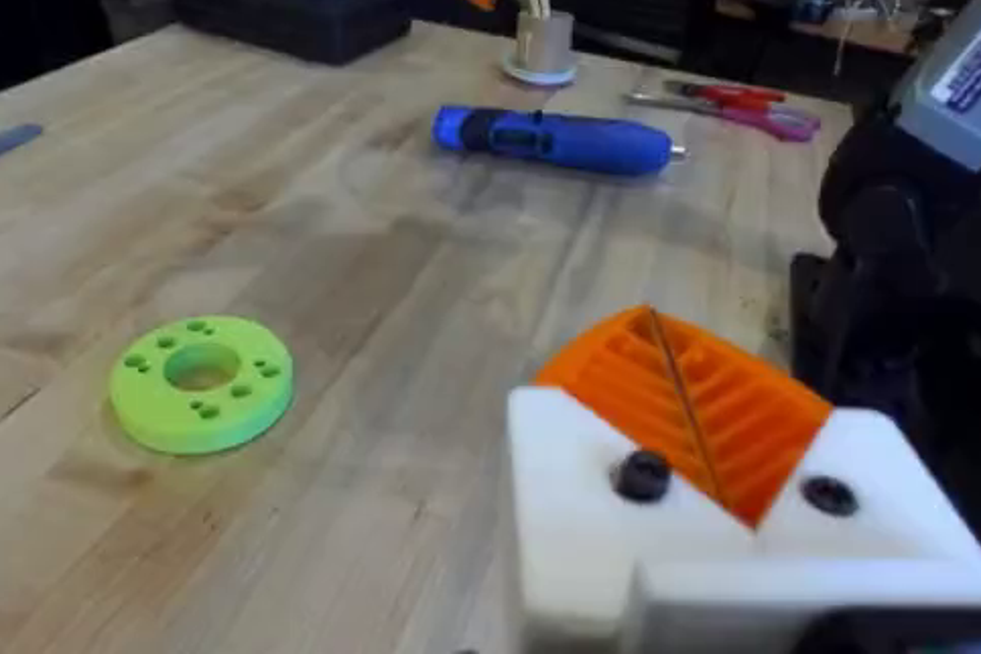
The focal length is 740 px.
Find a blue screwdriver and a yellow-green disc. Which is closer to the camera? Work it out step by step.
Blue screwdriver: pixel (594, 145), depth ≈ 63.0 cm
Yellow-green disc: pixel (202, 378), depth ≈ 39.6 cm
Compare the depths: 39.6 < 63.0
Closer: yellow-green disc
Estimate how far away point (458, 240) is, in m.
0.543
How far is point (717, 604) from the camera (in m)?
0.080
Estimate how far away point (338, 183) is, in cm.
59.6
